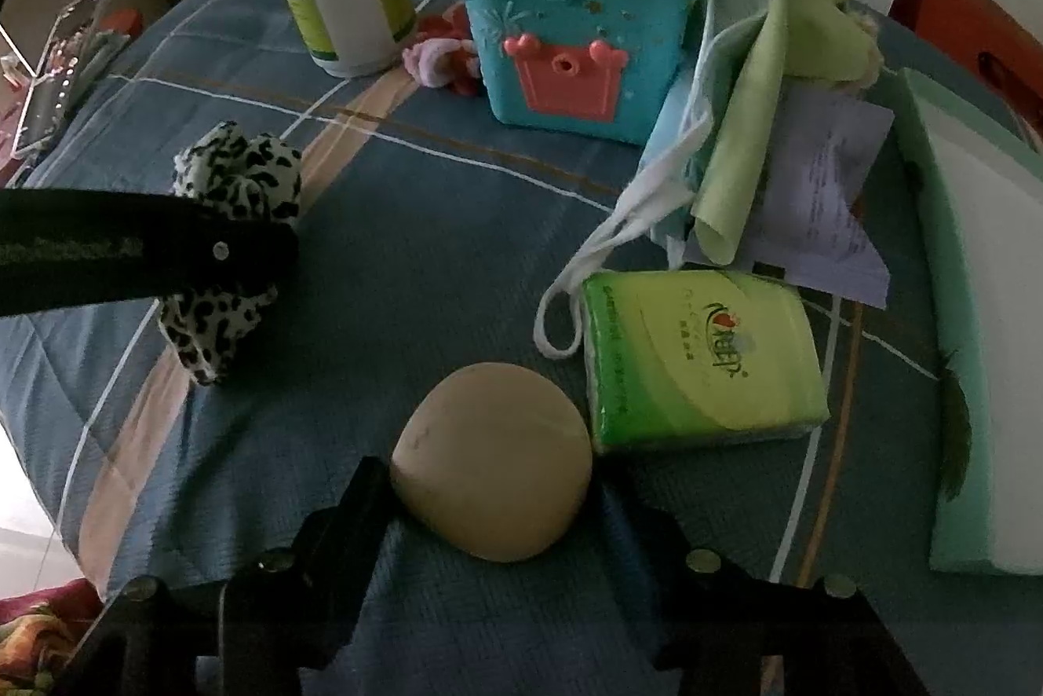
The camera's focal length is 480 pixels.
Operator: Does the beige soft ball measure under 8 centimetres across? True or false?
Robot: true
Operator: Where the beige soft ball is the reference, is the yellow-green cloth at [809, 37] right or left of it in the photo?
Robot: right
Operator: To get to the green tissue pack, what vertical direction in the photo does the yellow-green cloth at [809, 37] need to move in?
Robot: down
